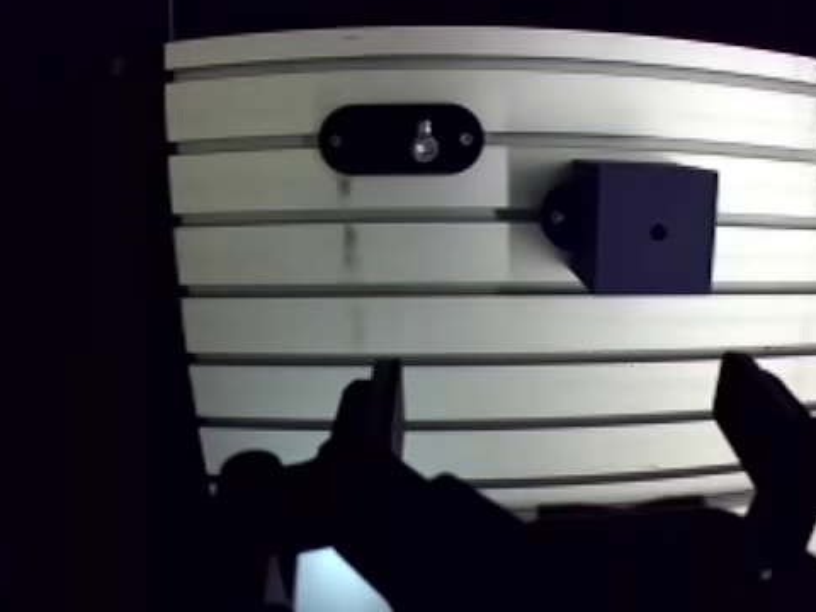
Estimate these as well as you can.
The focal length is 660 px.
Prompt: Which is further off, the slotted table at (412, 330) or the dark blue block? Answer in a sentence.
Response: Out of the slotted table and the dark blue block, the one further from the camera is the slotted table.

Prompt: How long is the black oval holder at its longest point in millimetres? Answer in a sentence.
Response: At its longest, the black oval holder measures roughly 105 millimetres.

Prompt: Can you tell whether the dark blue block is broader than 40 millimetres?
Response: yes

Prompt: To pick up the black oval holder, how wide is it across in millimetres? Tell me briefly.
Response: The black oval holder has a width of 45 millimetres.

